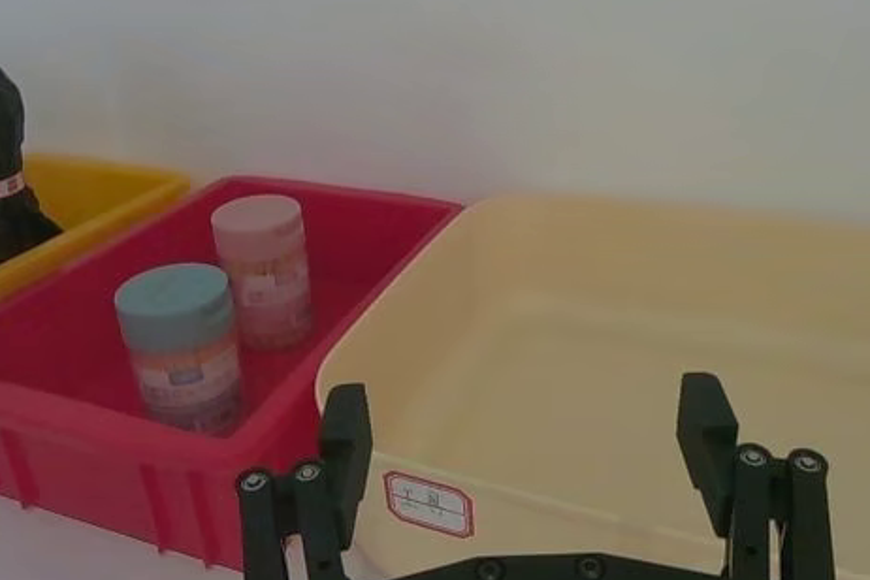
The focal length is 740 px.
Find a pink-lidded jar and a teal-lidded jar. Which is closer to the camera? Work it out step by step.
Pink-lidded jar: pixel (258, 228), depth ≈ 39.7 cm
Teal-lidded jar: pixel (176, 307), depth ≈ 32.1 cm
Compare the depths: 32.1 < 39.7
Answer: teal-lidded jar
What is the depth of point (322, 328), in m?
0.453
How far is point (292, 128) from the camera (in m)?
0.491
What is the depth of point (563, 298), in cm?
47.4
